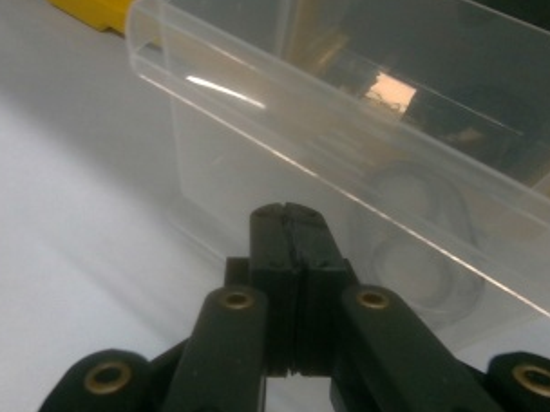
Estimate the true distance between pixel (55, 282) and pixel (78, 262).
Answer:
1.1 cm
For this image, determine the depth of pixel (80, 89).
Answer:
21.4 cm
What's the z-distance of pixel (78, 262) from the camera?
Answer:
15.5 cm
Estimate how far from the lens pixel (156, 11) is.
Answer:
8.8 cm
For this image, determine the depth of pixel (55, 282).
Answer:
14.9 cm
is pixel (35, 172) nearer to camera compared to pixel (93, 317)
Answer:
nope
